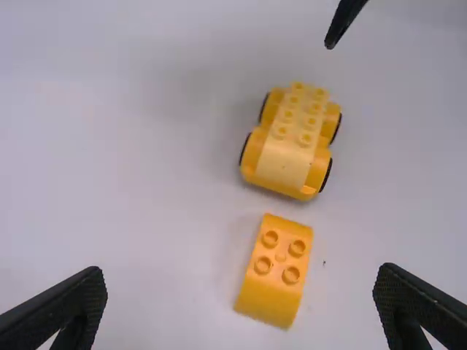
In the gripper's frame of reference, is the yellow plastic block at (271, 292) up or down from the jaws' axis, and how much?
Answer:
down by 48 mm
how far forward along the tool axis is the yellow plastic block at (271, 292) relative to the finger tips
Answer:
about 38 mm
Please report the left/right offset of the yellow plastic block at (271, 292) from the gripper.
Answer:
right by 16 mm
